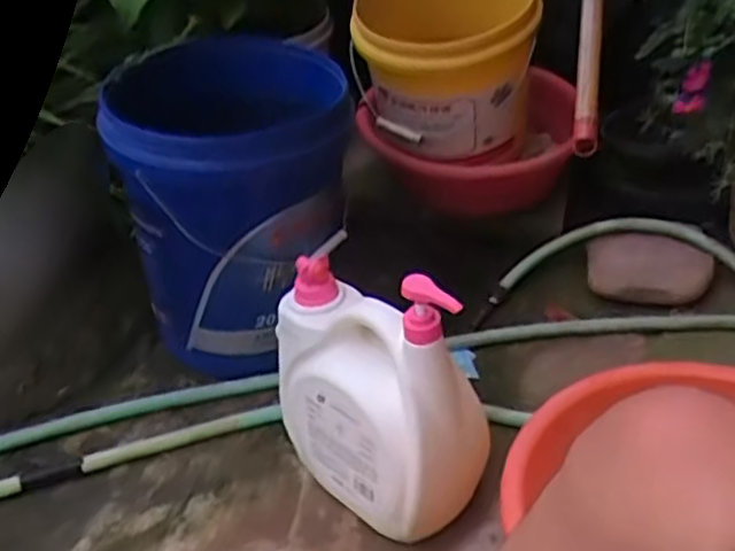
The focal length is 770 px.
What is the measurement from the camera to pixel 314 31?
1449 millimetres

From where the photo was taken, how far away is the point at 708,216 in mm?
1212

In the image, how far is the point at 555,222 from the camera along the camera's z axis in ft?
3.984

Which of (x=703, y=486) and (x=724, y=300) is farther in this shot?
(x=724, y=300)

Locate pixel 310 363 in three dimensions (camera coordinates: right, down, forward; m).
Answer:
(-0.060, 0.093, 0.823)

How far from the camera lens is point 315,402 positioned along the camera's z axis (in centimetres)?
83.9

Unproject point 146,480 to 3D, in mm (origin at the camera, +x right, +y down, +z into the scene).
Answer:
(-274, 255, 962)

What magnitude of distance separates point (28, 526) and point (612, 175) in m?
0.908

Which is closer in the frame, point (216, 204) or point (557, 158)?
point (216, 204)

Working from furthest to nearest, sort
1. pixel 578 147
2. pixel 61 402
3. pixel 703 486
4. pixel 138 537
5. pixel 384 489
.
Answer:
1. pixel 61 402
2. pixel 578 147
3. pixel 138 537
4. pixel 384 489
5. pixel 703 486

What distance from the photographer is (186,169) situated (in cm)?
87.0

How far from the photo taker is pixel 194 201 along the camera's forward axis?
2.925 feet

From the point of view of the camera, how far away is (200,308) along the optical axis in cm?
101.3

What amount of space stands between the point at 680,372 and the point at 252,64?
65.8 centimetres

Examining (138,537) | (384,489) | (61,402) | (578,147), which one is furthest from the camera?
(61,402)

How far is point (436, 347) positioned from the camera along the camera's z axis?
2.343ft

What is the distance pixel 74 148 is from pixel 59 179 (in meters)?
0.046

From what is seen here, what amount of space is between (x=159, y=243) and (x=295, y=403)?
0.275 metres

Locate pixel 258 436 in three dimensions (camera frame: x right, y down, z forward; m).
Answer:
(-0.139, 0.206, 0.989)

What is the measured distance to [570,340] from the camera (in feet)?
3.556

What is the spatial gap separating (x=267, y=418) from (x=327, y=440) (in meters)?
0.166

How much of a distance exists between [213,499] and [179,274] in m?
0.280

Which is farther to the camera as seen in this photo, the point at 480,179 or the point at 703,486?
the point at 480,179
